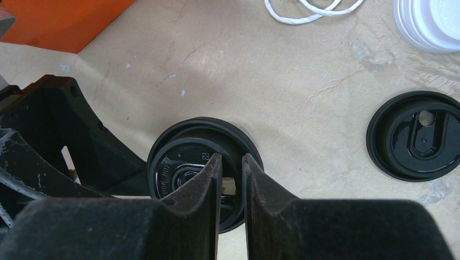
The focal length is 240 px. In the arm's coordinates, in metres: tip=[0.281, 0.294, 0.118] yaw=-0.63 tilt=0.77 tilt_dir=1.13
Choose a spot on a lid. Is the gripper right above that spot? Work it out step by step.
Lid: at (413, 138)
Where the gripper would land: (232, 157)
Gap right in the picture ≈ 0.151 m
Gap up in the picture ≈ 0.002 m
Picture right, in the arm's axes = (cos(yaw), sin(yaw)) = (cos(-0.63), sin(-0.63)) = (0.808, -0.589)
Picture up, in the arm's axes = (-sin(yaw), cos(yaw)) = (0.589, 0.808)
Move = gap right × picture right + gap up × picture up = 0.151 × (0.808, -0.589) + 0.002 × (0.589, 0.808) = (0.123, -0.087) m
Target = tip + move = (0.281, 0.294) + (0.123, -0.087) = (0.404, 0.207) m
Length of the move = √(0.123² + (-0.087)²) = 0.151 m
Lined up (within 0.02 m)? 0.151 ≥ 0.02, so no
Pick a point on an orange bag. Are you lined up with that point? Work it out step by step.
Orange bag: at (58, 24)
Where the gripper would land: (232, 157)
Gap right in the picture ≈ -0.174 m
Gap up in the picture ≈ 0.106 m
Picture right, in the arm's axes = (cos(yaw), sin(yaw)) = (cos(-0.63), sin(-0.63)) = (0.808, -0.589)
Picture up, in the arm's axes = (-sin(yaw), cos(yaw)) = (0.589, 0.808)
Move = gap right × picture right + gap up × picture up = -0.174 × (0.808, -0.589) + 0.106 × (0.589, 0.808) = (-0.078, 0.188) m
Target = tip + move = (0.281, 0.294) + (-0.078, 0.188) = (0.203, 0.482) m
Length of the move = √((-0.078)² + 0.188²) = 0.204 m
Lined up (within 0.02 m)? 0.204 ≥ 0.02, so no
